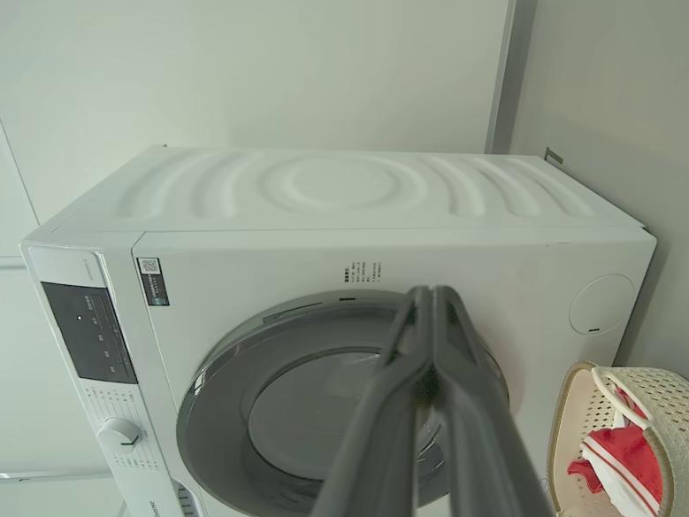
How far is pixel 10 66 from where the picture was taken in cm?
83.3

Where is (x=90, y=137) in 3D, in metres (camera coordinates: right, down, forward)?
(-0.473, -0.227, 0.885)

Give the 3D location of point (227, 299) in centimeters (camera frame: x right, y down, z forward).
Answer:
(-11.2, 4.0, 44.5)

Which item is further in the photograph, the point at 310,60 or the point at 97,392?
the point at 310,60

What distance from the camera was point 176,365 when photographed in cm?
47.9

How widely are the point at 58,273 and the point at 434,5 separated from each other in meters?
0.715

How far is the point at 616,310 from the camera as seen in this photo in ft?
1.475

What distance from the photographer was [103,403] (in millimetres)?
511

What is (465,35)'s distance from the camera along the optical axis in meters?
0.790

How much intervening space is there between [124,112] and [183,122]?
0.336 ft

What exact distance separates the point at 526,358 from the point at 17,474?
145.3 cm

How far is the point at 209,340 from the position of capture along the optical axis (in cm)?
46.4

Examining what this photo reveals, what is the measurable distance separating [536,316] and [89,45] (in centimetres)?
86.1

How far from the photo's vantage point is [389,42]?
800 millimetres

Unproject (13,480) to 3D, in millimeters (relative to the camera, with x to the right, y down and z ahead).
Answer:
(-902, 608, 1298)

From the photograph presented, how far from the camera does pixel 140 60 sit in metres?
0.823

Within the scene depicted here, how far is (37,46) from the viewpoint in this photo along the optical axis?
0.815 m

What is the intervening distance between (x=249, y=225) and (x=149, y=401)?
8.92 inches

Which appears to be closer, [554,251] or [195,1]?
[554,251]

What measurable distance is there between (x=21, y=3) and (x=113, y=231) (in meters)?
0.613

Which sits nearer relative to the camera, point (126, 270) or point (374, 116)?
point (126, 270)
